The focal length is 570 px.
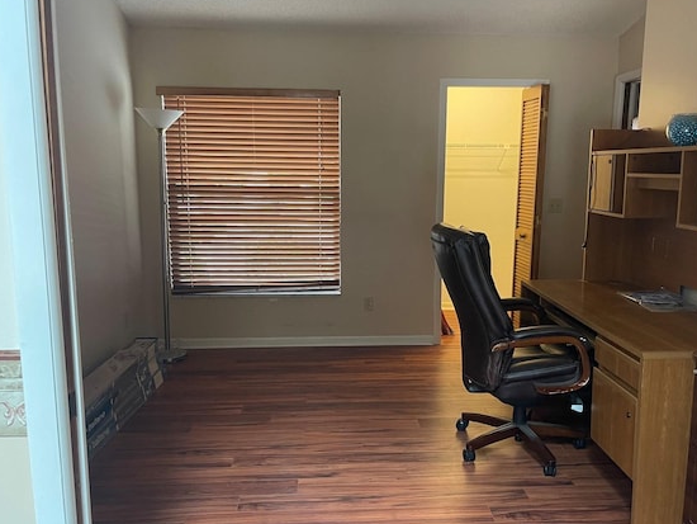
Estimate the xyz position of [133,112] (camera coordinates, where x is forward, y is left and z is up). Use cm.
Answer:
(438, 161, 112)

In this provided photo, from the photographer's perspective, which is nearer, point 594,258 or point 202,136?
point 594,258

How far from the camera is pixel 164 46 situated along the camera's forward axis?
436 cm

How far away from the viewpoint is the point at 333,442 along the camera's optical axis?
10.1 feet

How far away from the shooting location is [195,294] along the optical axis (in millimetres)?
4682

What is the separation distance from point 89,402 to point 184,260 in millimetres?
1819

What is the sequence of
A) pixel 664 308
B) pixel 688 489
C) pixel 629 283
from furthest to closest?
pixel 629 283 > pixel 664 308 > pixel 688 489

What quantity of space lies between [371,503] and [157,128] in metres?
2.98

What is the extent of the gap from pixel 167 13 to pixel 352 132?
156 centimetres

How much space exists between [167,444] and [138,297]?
68.4 inches

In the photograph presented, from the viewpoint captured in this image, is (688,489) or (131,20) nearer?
(688,489)

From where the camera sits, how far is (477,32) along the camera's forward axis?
4.39 meters

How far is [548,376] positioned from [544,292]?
701 millimetres

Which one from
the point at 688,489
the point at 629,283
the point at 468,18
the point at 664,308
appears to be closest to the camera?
the point at 688,489

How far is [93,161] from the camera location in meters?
3.62

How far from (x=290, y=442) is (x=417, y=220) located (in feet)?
7.30

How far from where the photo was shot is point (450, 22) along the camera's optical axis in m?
4.21

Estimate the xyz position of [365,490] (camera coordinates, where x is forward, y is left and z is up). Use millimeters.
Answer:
(2589, -78, -1032)

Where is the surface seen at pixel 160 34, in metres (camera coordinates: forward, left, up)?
(4.34, 1.40, 1.69)

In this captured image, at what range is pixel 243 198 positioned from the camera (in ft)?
15.1

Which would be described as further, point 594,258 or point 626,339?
point 594,258

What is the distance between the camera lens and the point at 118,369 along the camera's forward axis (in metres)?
3.51

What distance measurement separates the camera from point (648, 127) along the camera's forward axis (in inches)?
130
